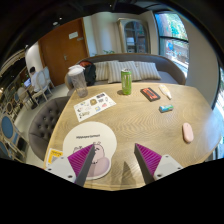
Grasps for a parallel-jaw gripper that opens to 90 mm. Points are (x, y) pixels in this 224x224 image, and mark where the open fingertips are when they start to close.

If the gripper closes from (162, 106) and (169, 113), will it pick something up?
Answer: Yes

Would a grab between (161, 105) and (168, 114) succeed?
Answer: Yes

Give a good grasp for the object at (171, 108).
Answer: [[164, 104], [170, 114]]

